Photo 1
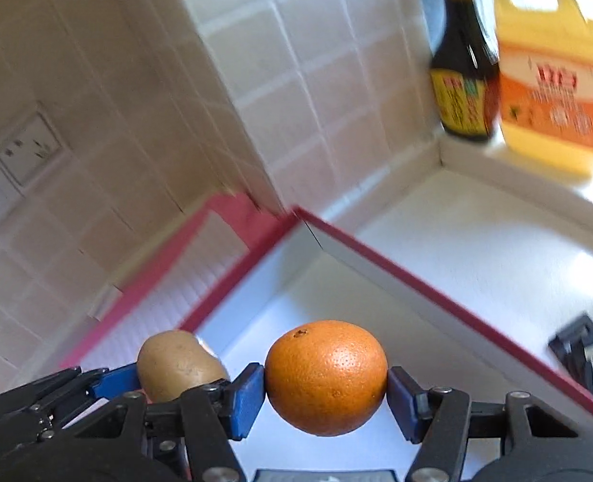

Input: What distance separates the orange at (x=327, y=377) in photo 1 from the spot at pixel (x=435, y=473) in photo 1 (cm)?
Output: 6.7 cm
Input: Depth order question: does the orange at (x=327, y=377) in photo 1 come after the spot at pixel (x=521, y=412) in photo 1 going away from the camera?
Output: yes
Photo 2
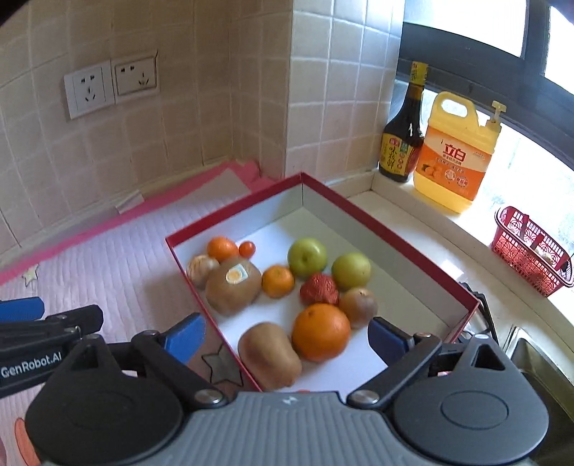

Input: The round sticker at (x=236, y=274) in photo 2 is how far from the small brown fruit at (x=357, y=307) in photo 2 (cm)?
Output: 13.2 cm
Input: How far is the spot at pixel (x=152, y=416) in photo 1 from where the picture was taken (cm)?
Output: 8.4 cm
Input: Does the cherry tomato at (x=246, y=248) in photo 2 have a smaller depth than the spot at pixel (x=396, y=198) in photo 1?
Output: yes
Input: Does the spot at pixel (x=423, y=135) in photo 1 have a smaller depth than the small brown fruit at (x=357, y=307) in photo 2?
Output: no
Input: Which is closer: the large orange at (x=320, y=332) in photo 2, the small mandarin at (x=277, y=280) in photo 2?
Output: the large orange
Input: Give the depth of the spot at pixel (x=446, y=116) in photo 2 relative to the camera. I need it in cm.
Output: 38.6 cm
